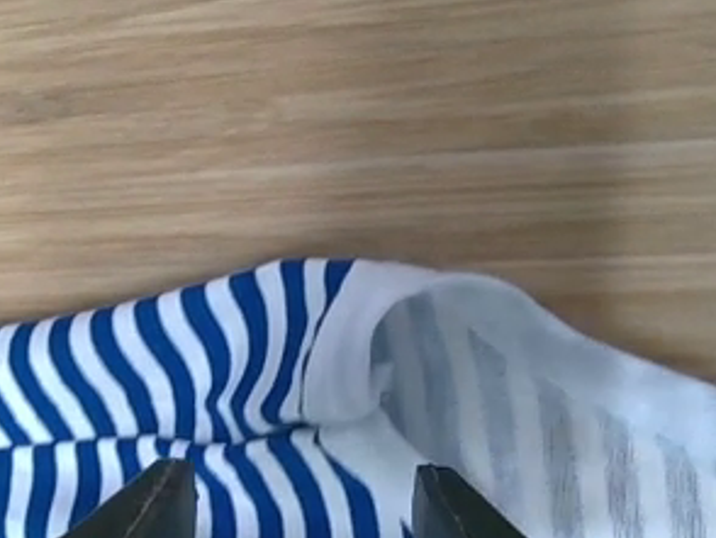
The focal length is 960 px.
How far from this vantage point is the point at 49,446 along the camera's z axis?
187 mm

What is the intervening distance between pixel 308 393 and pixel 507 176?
48 millimetres

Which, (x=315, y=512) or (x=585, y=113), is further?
(x=315, y=512)

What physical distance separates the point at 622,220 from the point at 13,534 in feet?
0.444

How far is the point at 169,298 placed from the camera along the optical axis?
6.77 inches

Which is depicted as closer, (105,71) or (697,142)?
(697,142)

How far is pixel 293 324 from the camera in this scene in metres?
0.163

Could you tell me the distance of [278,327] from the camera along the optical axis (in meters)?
0.164

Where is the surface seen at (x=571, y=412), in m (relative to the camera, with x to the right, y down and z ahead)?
(0.035, 0.024, 0.157)

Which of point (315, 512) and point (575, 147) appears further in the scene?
point (315, 512)

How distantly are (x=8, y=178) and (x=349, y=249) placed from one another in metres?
0.069

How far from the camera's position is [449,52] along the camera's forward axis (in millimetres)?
152

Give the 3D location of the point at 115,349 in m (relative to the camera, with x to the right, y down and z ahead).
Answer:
(-0.045, 0.015, 0.176)

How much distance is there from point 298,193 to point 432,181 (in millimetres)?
23

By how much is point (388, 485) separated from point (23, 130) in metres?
0.094

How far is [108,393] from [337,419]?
4.7 cm

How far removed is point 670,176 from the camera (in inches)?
5.74

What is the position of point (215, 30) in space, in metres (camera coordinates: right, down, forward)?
(-0.024, -0.039, 0.163)

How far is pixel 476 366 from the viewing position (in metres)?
0.160

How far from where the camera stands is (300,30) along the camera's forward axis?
6.24 inches

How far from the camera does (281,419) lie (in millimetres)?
168
